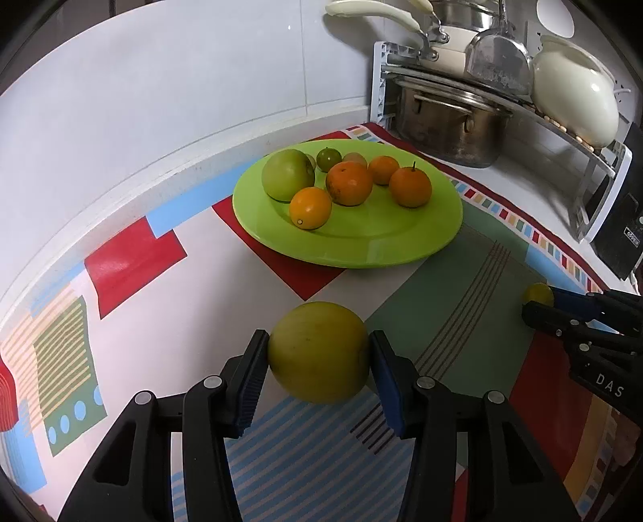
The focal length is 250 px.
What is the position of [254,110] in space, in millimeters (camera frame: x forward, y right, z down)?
(247, -78, -198)

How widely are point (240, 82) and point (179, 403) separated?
0.301 metres

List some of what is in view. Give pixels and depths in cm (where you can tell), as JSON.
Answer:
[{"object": "black appliance", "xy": [621, 236]}, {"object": "green apple", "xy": [287, 174], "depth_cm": 19.5}, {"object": "green plate", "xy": [402, 241], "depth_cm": 17.9}, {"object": "large yellow-green fruit", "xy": [318, 351], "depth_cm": 9.3}]

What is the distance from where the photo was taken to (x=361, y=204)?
221 mm

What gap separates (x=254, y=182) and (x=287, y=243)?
0.099m

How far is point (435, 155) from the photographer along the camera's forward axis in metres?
0.309

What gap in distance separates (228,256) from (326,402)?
0.455 feet

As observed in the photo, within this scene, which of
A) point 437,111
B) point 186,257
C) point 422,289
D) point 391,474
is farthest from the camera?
point 437,111

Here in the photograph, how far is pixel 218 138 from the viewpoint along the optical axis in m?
0.237

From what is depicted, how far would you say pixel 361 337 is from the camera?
10.1cm

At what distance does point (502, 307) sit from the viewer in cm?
15.0

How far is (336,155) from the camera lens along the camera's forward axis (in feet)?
0.814

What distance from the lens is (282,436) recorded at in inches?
4.26

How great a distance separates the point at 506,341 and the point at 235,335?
0.612 feet

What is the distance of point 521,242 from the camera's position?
0.641 ft

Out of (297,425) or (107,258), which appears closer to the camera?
(297,425)

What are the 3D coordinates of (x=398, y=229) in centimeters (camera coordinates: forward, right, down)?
(19.5, 6.6, -3.6)

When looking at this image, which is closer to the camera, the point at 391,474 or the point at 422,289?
the point at 391,474
